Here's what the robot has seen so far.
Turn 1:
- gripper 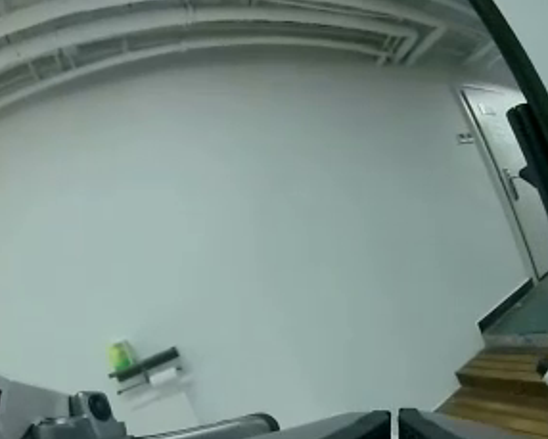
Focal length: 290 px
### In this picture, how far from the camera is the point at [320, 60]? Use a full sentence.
In this image, the depth of the point at [320, 60] is roughly 1.92 m.

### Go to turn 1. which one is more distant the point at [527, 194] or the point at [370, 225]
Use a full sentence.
From the camera's viewpoint, the farther of the point at [527, 194] and the point at [370, 225] is the point at [527, 194].

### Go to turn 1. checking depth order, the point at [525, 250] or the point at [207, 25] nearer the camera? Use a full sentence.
Comparing how far the point at [525, 250] and the point at [207, 25] are from the camera, the nearer is the point at [207, 25].

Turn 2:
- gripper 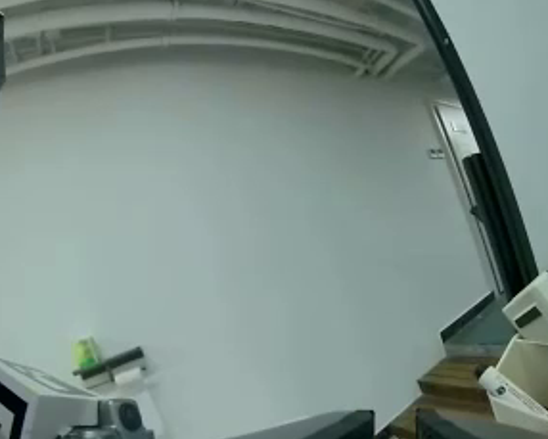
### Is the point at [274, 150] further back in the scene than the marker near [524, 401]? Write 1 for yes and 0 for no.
1

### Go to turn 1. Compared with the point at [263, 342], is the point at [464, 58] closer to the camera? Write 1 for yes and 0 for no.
0

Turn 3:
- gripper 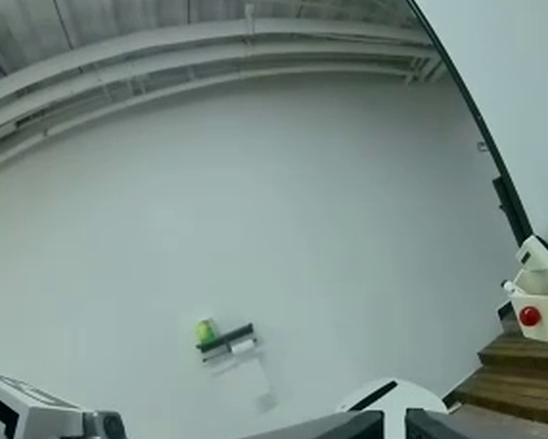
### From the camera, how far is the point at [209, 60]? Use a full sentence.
From the viewpoint of this photo, the point at [209, 60] is 1.70 m away.

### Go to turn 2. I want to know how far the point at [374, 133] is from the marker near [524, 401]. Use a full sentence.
The point at [374, 133] and the marker near [524, 401] are 2.08 m apart.

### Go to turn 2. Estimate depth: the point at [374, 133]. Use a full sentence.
The point at [374, 133] sits 1.98 m from the camera.

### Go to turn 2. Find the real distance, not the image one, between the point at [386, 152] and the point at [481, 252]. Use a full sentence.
Measured in 3D, the distance from the point at [386, 152] to the point at [481, 252] is 1.23 m.

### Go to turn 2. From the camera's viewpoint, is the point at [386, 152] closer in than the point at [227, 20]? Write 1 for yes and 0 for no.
0

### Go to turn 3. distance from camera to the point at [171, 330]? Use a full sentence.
From the lens, the point at [171, 330] is about 1.47 m away.

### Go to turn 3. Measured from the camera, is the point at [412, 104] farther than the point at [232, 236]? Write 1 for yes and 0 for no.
1

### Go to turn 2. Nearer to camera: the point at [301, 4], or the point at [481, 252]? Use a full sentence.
Of the point at [301, 4] and the point at [481, 252], the shallower in depth is the point at [301, 4].

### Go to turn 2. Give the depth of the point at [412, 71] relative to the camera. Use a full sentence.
The depth of the point at [412, 71] is 2.42 m.

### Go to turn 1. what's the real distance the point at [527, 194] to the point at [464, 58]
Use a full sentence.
The actual distance between the point at [527, 194] and the point at [464, 58] is close to 1.54 m.

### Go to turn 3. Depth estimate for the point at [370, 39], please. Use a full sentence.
The range from the camera to the point at [370, 39] is 1.85 m.

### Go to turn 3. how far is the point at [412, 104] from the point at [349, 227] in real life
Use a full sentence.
The vector from the point at [349, 227] to the point at [412, 104] has a length of 1.30 m.

